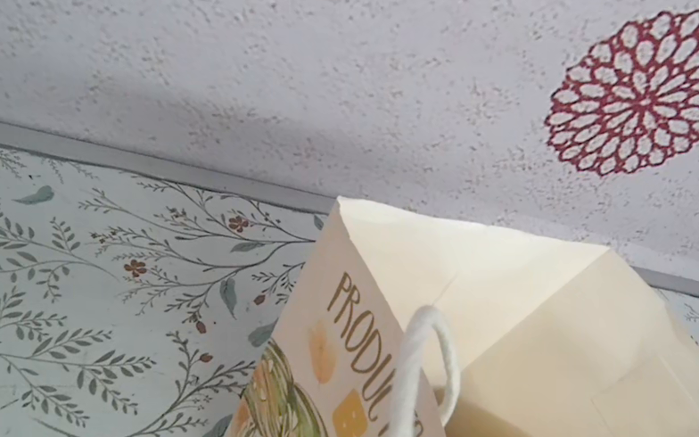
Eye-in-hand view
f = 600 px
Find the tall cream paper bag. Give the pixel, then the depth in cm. x=559, y=322, 23.6 cm
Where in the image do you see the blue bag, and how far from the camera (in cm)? This photo doesn't show any blue bag.
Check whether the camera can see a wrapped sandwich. nope
